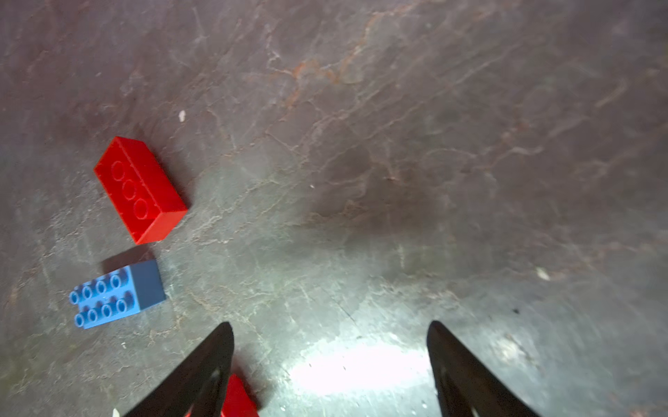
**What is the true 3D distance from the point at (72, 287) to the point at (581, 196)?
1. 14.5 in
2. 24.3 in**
1

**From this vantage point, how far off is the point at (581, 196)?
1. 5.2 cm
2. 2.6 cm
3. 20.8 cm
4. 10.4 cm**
4

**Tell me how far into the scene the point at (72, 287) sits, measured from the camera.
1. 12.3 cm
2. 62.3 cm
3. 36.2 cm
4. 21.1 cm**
4

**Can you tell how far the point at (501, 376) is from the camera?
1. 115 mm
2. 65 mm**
1

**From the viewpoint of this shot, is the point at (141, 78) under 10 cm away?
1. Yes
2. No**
2

